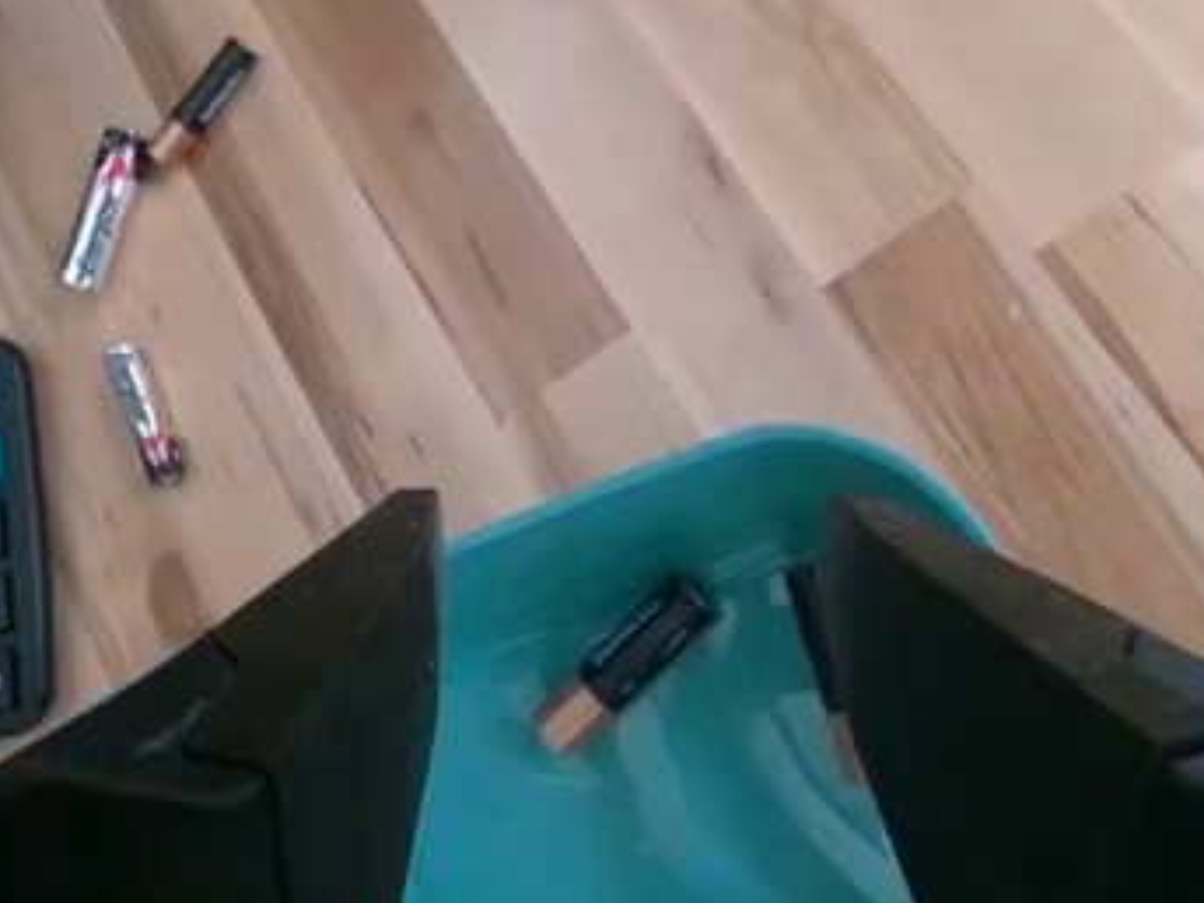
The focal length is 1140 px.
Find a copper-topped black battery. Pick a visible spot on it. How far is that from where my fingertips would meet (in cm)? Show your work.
Where the fingertips would meet: pixel (648, 538), depth ≈ 10.9 cm
Copper-topped black battery: pixel (663, 624), depth ≈ 26.8 cm
Forward = object depth − fingertip depth = 26.8 − 10.9 = 15.9 cm
Right of the fingertips ≈ 1.9 cm
Down from the fingertips ≈ 4.7 cm
Distance = √(forward² + right² + down²) = √(15.9² + 1.9² + 4.7²) = 16.7 cm
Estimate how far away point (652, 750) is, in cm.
27.5
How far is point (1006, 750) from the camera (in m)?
0.073
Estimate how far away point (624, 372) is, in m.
0.293
